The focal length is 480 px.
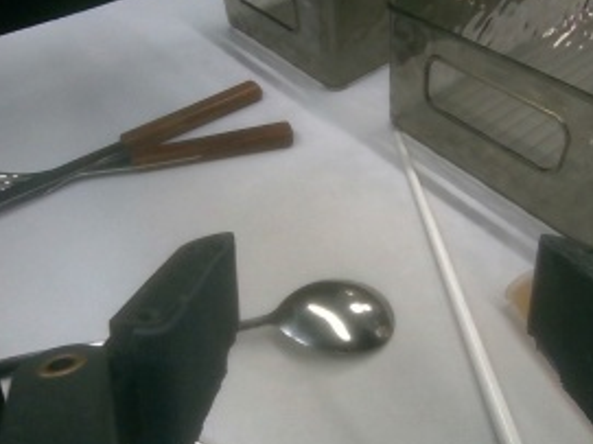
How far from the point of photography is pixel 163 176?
11.58 inches

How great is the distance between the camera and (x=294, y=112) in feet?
1.056

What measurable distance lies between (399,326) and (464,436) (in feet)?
0.169

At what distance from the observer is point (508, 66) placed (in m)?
0.197

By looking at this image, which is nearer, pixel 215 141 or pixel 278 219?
pixel 278 219

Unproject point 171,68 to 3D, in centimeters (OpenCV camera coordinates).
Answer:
(-9.6, -11.8, 38.0)

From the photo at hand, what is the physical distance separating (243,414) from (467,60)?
183mm

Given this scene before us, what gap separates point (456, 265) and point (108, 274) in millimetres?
173

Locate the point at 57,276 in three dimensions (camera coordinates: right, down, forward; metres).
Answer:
(-0.120, 0.028, 0.250)

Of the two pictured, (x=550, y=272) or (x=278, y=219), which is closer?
(x=550, y=272)

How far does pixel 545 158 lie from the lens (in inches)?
8.31

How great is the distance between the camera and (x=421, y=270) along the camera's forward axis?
22.2cm

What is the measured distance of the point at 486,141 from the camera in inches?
9.15

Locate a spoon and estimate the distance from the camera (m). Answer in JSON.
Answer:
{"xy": [333, 318], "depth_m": 0.204}

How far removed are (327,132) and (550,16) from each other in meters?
0.200

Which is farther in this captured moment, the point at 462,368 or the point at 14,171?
the point at 14,171

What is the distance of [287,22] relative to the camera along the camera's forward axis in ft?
1.095

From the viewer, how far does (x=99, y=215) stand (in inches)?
10.92
